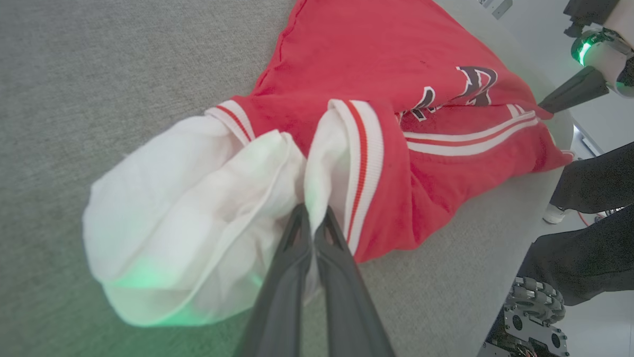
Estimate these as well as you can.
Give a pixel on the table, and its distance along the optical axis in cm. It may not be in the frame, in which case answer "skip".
(84, 64), 11.9 cm

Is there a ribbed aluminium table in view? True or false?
false

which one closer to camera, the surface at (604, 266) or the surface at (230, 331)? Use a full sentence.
From the camera's viewpoint, the closer of the surface at (604, 266) and the surface at (230, 331) is the surface at (230, 331).

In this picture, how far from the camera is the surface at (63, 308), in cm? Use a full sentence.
The range from the camera to the surface at (63, 308) is 8.7 cm.

